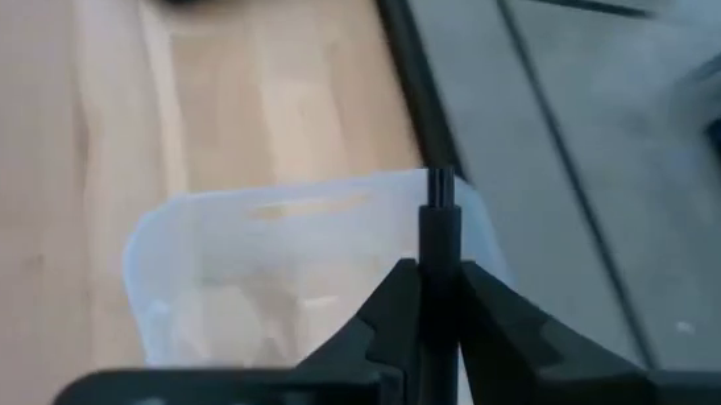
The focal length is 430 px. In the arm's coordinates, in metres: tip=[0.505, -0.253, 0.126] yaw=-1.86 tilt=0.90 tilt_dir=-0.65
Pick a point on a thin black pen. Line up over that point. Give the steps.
Thin black pen: pixel (439, 248)
Where the gripper would land: (431, 287)
Error right in the picture ≈ -0.007 m
Error up in the picture ≈ 0.003 m
Picture right, in the arm's axes = (cos(yaw), sin(yaw)) = (cos(-1.86), sin(-1.86)) = (-0.285, -0.958)
Picture up, in the arm's axes = (-sin(yaw), cos(yaw)) = (0.958, -0.285)
Move = error right × picture right + error up × picture up = -0.007 × (-0.285, -0.958) + 0.003 × (0.958, -0.285) = (0.005, 0.006) m
New position = tip + move = (0.505, -0.253) + (0.005, 0.006) = (0.510, -0.247) m
Distance to move = √(0.005² + 0.006²) = 0.008 m
Lined up before the move (within 0.02 m)? 0.008 < 0.02, so yes
